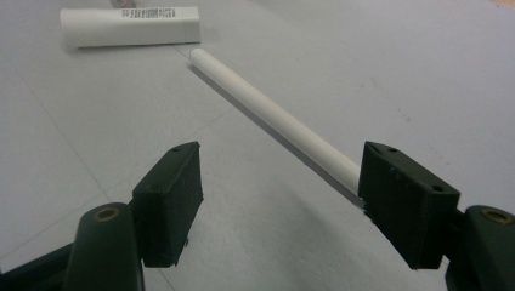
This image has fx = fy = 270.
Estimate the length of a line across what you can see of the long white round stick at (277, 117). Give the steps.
Actual size ~ 1.2 cm
Endpoints: (271, 126), (284, 110)
Apparent size = sqrt((284 - 271)**2 + (126 - 110)**2) = 21 px
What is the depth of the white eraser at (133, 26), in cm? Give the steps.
Actual size ~ 8.7 cm
Endpoints: (62, 28), (199, 26)
Apparent size = sqrt((199 - 62)**2 + (28 - 26)**2) = 137 px
Distance from the camera = focal length * actual size / apparent size = 270 * 8.7 / 137 = 17.1 cm
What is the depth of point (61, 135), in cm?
14.5
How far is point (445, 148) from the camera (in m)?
0.16
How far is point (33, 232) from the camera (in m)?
0.12
